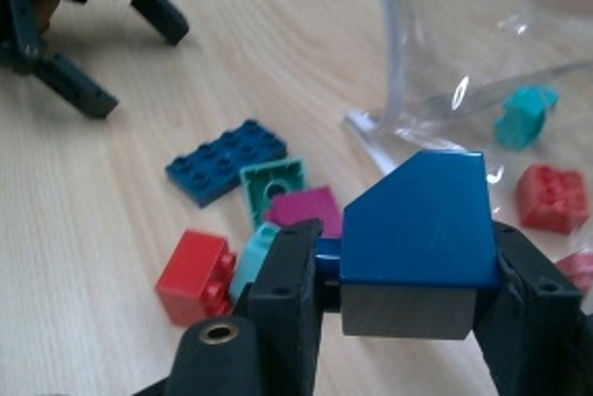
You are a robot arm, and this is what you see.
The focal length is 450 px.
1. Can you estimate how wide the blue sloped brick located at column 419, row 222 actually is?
It measures about 0.030 m.
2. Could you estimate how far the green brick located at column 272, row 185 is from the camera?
It's roughly 0.235 m from the lens.
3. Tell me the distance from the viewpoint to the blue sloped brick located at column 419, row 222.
I'd say 0.091 m.
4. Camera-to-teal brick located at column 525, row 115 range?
The camera is 0.281 m from the teal brick located at column 525, row 115.
